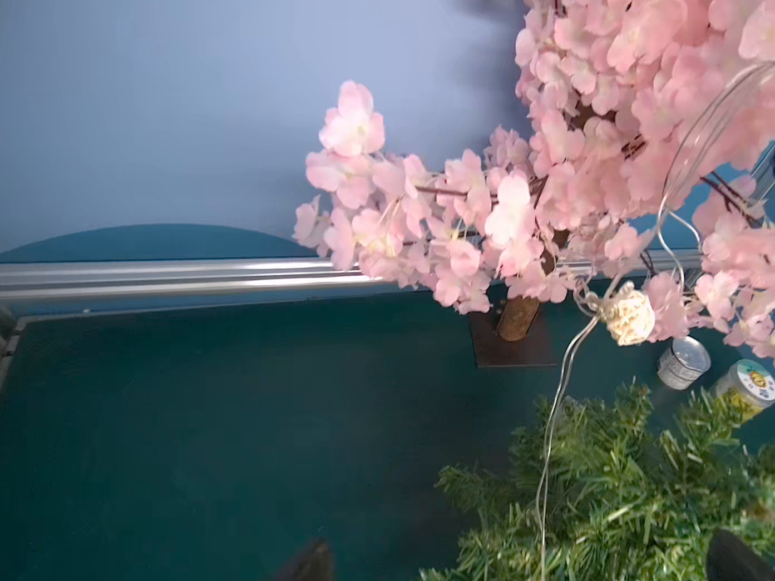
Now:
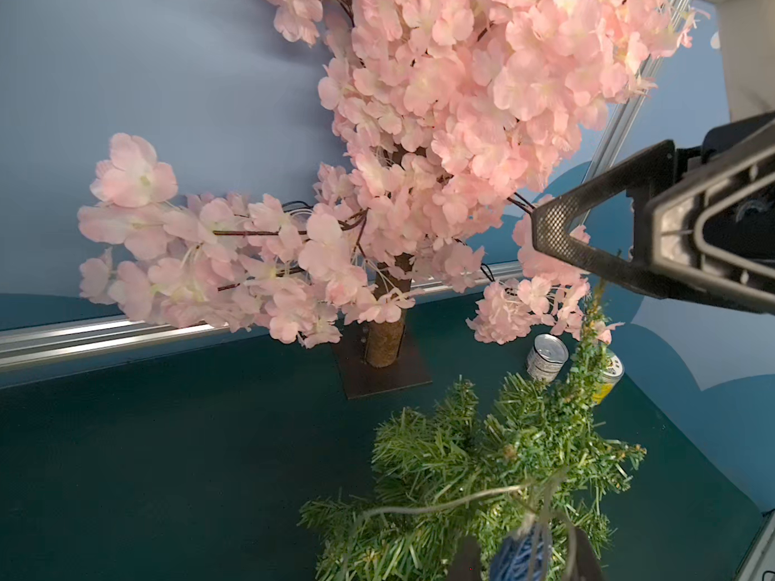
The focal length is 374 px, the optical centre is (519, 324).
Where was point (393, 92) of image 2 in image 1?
[596, 43]
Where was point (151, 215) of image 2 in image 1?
[360, 166]
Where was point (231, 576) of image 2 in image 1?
[368, 511]
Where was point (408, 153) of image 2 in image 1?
[594, 117]
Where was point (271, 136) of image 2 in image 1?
[450, 97]
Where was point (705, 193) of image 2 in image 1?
moved
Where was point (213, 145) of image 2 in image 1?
[401, 105]
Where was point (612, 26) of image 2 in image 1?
out of view
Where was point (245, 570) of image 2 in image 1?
[379, 509]
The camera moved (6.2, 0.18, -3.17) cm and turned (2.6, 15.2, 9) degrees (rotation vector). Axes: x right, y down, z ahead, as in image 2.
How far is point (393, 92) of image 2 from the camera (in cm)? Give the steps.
Same point in image 1: (596, 43)
Lens distortion: small, but non-square pixels can throw off triangulation
Depth by eye ≈ 34.4 cm
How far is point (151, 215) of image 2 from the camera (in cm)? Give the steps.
Same point in image 1: (360, 166)
Lens distortion: small, but non-square pixels can throw off triangulation
Depth by eye ≈ 25.0 cm
